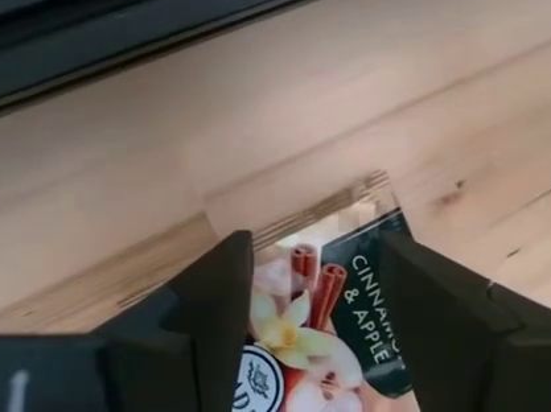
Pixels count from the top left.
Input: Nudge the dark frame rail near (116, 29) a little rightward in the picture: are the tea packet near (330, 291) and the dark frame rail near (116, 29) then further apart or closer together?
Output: closer together
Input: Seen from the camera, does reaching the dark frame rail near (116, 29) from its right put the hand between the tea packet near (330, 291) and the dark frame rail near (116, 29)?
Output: yes
